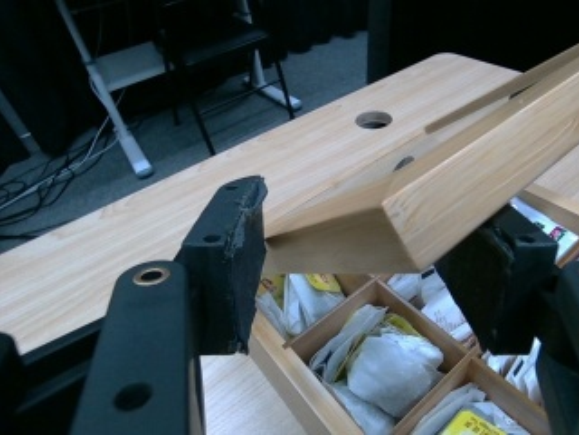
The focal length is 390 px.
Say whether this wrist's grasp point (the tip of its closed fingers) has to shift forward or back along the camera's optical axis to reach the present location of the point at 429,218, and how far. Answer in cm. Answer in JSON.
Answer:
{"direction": "back", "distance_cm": 4.1}

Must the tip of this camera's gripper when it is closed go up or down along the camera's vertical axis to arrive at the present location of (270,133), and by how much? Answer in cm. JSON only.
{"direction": "up", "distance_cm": 11.7}

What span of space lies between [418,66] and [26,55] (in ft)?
5.949

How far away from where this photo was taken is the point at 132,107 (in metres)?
2.121

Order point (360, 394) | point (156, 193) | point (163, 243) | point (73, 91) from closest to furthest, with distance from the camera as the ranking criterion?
point (360, 394), point (163, 243), point (156, 193), point (73, 91)

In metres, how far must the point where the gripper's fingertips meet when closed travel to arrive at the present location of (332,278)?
0.171

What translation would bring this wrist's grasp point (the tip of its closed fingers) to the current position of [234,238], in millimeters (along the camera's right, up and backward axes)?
(-31, -2, 24)

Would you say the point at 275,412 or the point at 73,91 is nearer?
the point at 275,412

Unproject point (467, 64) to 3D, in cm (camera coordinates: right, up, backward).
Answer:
(29.1, 24.9, -61.4)

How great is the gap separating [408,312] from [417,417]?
0.187 ft

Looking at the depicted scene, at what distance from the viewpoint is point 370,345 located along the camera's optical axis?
21.2 centimetres

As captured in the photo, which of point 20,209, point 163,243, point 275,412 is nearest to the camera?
point 275,412

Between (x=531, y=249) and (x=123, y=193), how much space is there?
1.765m

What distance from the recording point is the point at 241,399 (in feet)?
0.901

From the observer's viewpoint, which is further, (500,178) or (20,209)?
(20,209)

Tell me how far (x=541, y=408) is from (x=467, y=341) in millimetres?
48

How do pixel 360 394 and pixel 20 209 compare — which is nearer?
pixel 360 394

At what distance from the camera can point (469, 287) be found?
0.296 feet

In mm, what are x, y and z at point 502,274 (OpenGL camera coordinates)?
(43, -12, -76)

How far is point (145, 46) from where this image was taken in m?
1.789

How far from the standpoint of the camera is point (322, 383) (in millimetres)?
203

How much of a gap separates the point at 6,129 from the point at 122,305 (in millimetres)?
2284

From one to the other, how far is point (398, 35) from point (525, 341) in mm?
1270

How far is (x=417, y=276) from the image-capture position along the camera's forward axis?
9.21 inches

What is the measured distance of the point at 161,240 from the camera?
0.411 metres

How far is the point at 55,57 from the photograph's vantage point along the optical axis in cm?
189.5

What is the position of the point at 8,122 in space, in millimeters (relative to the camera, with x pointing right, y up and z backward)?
(-1293, 439, -1925)
